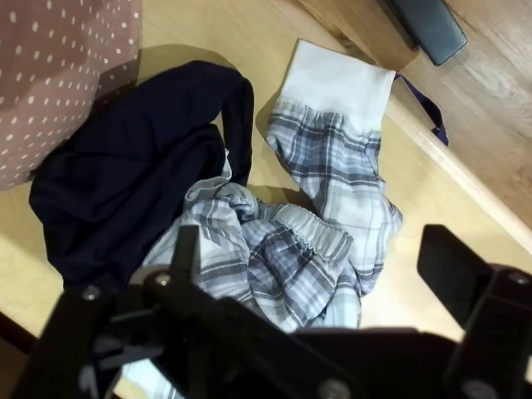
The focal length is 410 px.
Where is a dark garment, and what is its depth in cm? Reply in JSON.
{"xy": [113, 180], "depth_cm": 36.4}
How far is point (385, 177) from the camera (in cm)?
48.8
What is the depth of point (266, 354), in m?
0.08
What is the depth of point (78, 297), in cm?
10.5
